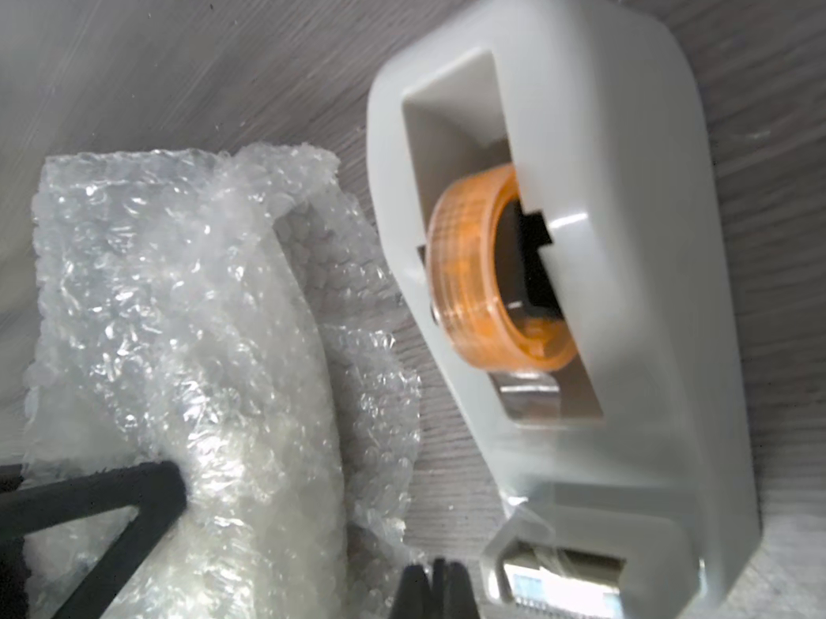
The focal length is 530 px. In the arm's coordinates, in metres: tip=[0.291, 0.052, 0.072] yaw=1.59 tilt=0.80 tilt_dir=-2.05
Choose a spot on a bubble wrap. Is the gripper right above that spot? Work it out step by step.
Bubble wrap: pixel (222, 309)
Spot straight below the gripper: (522, 530)
Gap right in the picture ≈ -0.098 m
Gap up in the picture ≈ 0.036 m
Picture right, in the arm's axes = (cos(yaw), sin(yaw)) = (cos(1.59), sin(1.59)) = (-0.019, 1.000)
Picture up, in the arm's axes = (-sin(yaw), cos(yaw)) = (-1.000, -0.019)
Move = gap right * picture right + gap up * picture up = -0.098 * (-0.019, 1.000) + 0.036 * (-1.000, -0.019) = (-0.034, -0.099) m
Target = tip + move = (0.291, 0.052) + (-0.034, -0.099) = (0.257, -0.047) m
Distance to move = sqrt((-0.034)^2 + (-0.099)^2) = 0.105 m
Lined up (within 0.02 m)? 0.105 >= 0.02, so no
